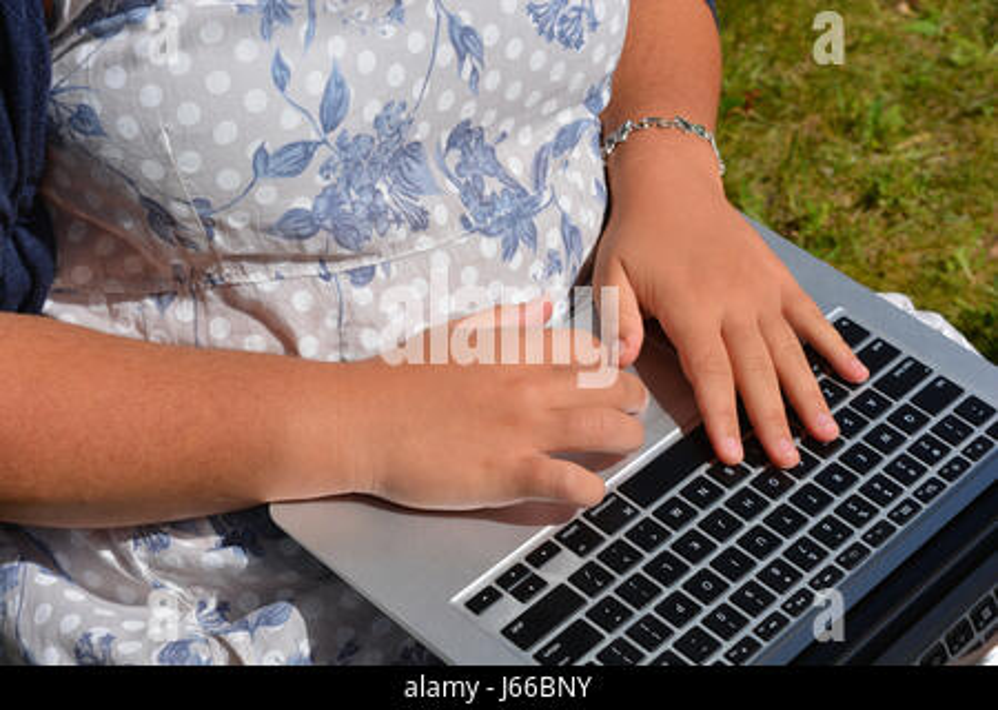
measured depth of the bracelet near 662,125: 100.6cm.
